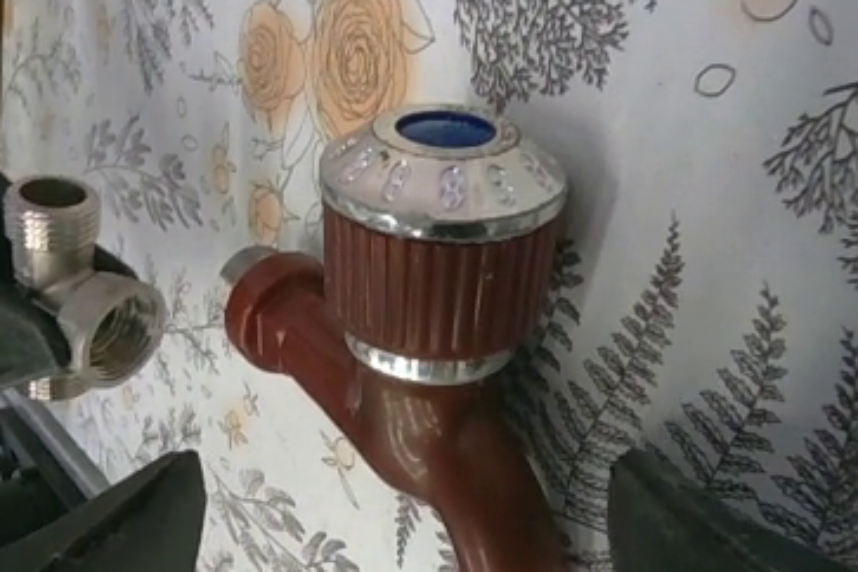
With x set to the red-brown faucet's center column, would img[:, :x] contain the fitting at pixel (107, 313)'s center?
yes
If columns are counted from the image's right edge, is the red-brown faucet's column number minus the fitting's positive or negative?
negative
